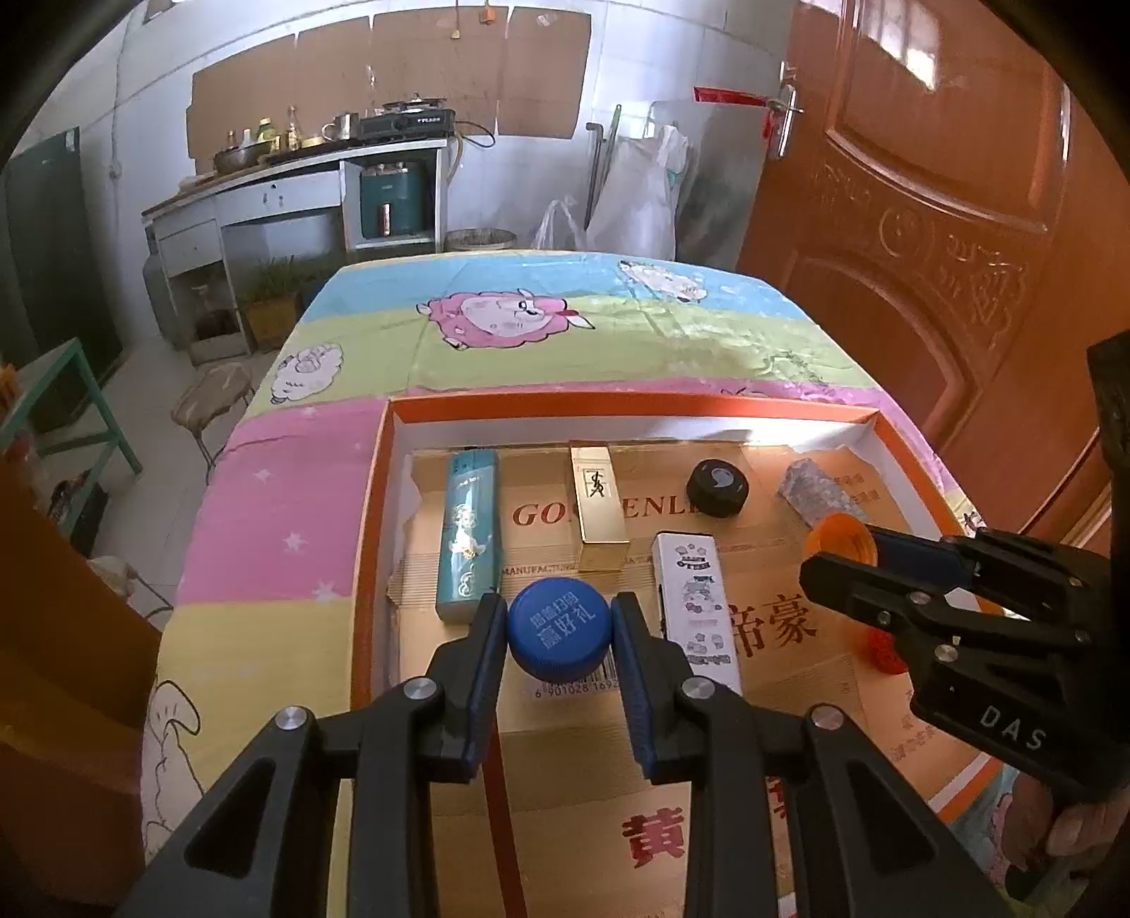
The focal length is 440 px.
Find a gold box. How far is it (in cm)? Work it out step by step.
Location: (602, 527)
Edges: (576, 510), (622, 506)
Apparent size = sqrt((622 - 576)**2 + (510 - 506)**2) = 46 px
Real size ~ 1.8 cm
Depth = focal length * real size / apparent size = 440 * 1.8 / 46 = 17.2 cm
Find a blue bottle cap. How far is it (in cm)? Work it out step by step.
Location: (558, 623)
Edges: (559, 577), (559, 683)
Apparent size = 683 - 577 = 106 px
Real size ~ 3.0 cm
Depth = focal length * real size / apparent size = 440 * 3.0 / 106 = 12.5 cm
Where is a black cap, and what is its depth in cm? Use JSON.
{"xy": [715, 486], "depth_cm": 19.3}
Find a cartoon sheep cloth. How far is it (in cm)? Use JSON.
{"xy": [472, 320], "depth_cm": 30.8}
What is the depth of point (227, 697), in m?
0.112
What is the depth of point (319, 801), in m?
0.052
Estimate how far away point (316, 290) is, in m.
1.308
